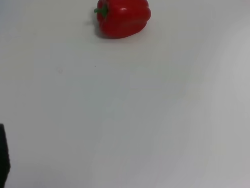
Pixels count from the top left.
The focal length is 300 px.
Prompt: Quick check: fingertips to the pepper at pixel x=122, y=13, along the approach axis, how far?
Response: 38.6 centimeters.

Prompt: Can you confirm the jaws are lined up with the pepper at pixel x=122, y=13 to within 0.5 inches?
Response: Nope.

